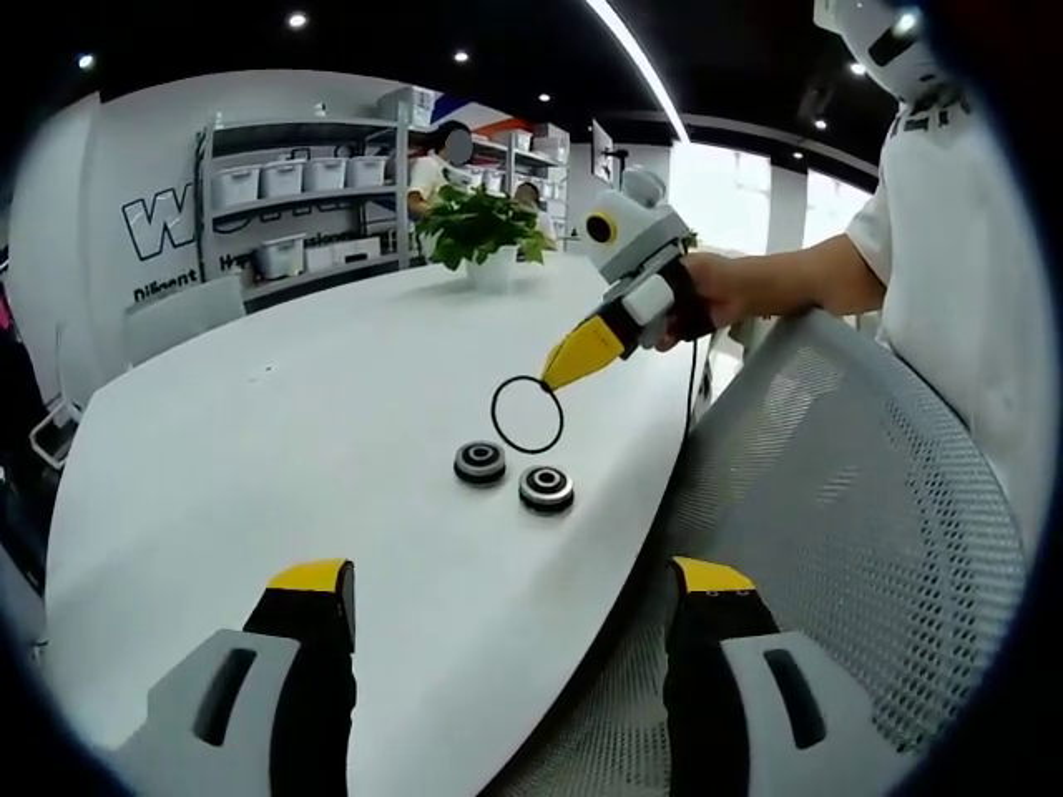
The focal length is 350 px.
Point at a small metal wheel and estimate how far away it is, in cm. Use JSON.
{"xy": [477, 460], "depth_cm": 27.9}
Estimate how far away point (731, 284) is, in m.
0.233
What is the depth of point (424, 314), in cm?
71.9
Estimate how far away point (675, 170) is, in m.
4.252
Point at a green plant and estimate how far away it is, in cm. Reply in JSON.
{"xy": [477, 223], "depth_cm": 82.3}
